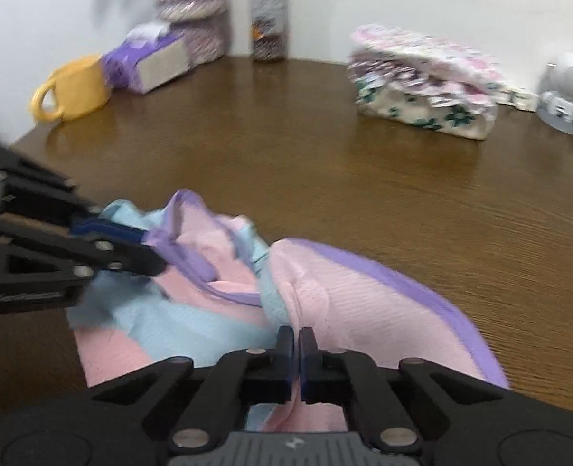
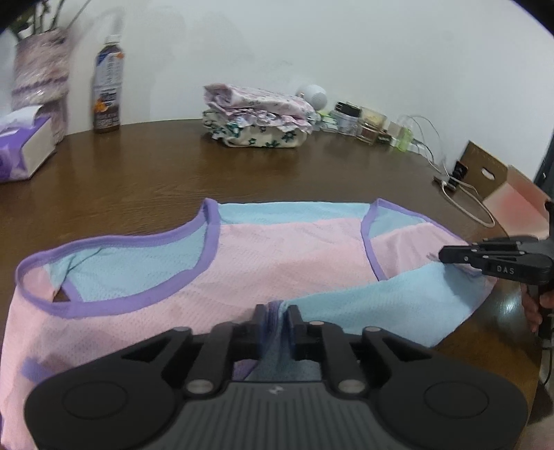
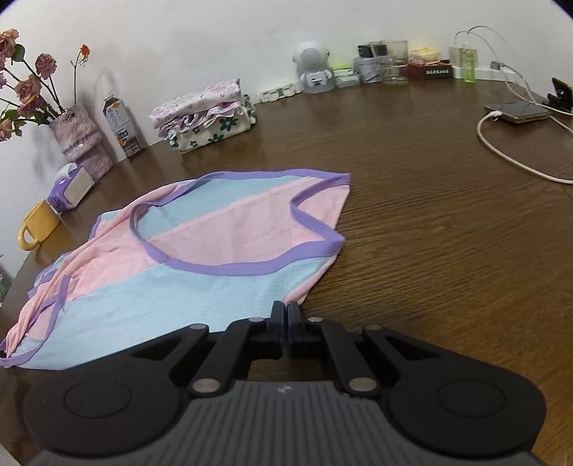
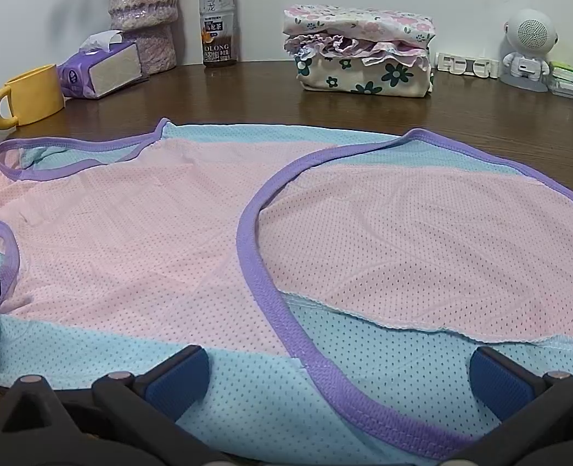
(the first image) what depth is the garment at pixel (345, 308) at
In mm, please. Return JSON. {"result_mm": 208}
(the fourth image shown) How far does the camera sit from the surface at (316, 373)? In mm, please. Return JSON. {"result_mm": 145}
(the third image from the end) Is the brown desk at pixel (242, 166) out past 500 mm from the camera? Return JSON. {"result": false}
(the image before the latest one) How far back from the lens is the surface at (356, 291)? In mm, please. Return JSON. {"result_mm": 173}
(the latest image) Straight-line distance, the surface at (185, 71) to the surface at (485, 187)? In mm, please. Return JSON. {"result_mm": 601}
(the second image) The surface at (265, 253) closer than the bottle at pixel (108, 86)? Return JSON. {"result": true}
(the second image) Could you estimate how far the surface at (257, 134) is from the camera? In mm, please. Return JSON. {"result_mm": 414}
